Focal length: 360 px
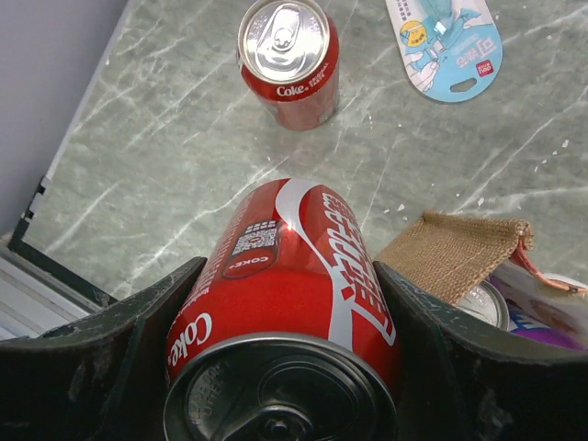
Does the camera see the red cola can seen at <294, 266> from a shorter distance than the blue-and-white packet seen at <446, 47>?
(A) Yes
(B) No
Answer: (A) Yes
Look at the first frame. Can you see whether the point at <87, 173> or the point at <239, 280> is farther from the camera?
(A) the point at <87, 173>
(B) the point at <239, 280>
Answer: (A) the point at <87, 173>
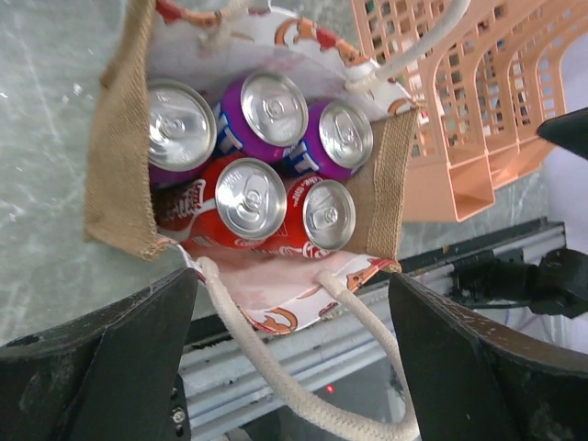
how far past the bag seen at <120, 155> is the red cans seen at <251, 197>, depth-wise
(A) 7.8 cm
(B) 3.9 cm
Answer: (B) 3.9 cm
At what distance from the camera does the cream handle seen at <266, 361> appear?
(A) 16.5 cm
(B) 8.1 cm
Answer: (A) 16.5 cm
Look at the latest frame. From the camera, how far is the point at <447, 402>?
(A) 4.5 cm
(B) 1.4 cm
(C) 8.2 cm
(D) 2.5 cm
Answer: (C) 8.2 cm
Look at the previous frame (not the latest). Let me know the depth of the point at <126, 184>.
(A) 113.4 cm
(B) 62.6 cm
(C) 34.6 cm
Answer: (C) 34.6 cm
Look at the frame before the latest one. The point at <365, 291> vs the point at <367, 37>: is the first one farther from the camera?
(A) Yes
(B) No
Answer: (B) No
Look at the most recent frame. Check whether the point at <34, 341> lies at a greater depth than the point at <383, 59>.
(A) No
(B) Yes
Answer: (A) No
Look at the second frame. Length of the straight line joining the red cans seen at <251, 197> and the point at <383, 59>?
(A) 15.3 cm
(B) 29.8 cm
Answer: (B) 29.8 cm
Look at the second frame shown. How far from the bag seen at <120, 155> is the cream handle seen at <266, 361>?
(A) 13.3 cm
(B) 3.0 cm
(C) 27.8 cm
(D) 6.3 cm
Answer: (A) 13.3 cm
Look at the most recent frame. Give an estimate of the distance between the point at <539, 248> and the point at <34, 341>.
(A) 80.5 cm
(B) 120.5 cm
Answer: (A) 80.5 cm
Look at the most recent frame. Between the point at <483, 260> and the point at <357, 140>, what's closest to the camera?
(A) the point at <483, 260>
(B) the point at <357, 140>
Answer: (B) the point at <357, 140>
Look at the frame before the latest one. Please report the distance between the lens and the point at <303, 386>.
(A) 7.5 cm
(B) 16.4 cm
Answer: (A) 7.5 cm
